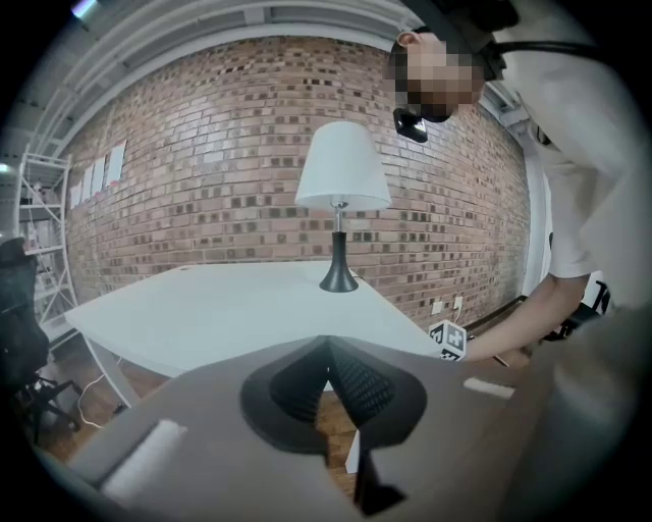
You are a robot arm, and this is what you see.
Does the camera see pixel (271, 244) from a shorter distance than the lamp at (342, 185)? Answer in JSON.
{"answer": false}
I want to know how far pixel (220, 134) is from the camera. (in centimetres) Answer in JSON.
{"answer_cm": 54.8}
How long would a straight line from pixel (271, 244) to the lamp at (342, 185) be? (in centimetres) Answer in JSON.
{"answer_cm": 53.8}
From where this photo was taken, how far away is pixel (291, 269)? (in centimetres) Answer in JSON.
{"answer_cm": 55.8}
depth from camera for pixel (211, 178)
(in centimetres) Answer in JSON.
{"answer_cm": 58.7}
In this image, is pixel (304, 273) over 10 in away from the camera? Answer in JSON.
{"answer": true}
